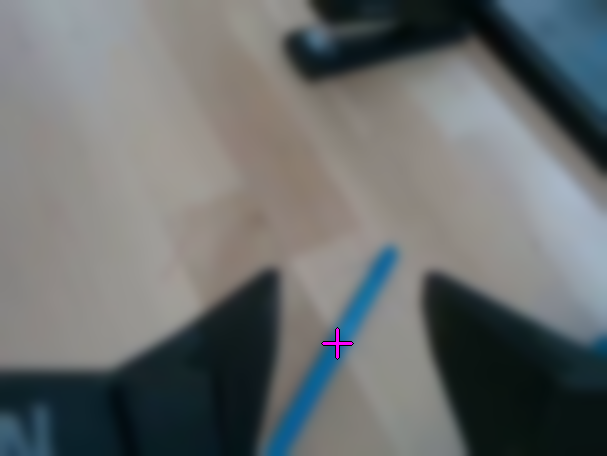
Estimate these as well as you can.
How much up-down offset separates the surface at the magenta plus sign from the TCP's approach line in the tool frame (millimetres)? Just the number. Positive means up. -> -58
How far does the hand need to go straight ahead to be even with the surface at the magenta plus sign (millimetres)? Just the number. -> 59
